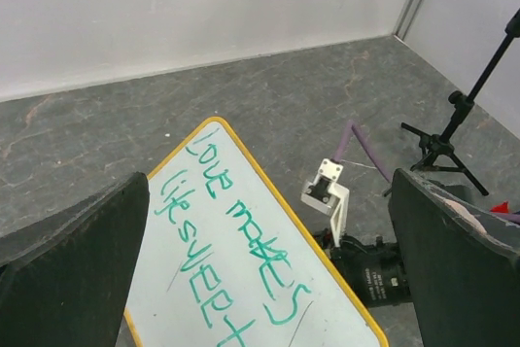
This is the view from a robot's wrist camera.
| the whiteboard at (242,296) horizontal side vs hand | Left. |
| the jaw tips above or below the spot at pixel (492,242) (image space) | Above. |
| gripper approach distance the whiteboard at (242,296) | 4.5 cm. |
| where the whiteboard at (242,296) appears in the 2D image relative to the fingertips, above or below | Below. |
